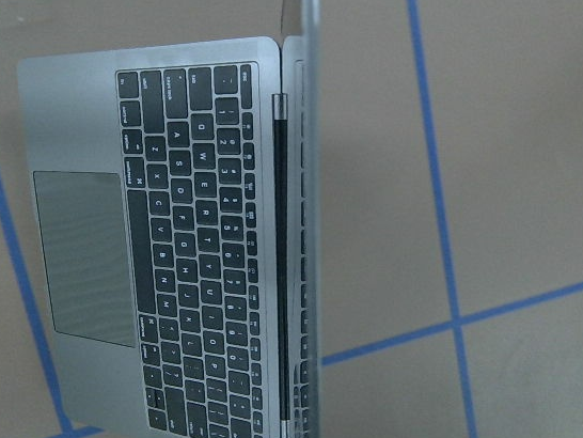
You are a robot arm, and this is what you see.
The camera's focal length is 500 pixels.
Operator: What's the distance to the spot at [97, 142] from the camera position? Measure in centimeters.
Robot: 34.4 cm
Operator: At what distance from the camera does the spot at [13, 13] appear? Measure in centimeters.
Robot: 40.6 cm
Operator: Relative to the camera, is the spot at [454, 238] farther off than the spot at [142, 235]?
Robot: Yes
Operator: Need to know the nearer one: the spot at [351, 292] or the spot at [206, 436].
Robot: The spot at [206, 436]
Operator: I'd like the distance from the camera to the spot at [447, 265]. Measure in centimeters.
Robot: 52.3 cm
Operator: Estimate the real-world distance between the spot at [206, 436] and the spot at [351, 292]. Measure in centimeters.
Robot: 20.3 cm
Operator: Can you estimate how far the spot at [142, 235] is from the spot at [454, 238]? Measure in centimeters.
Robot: 32.3 cm
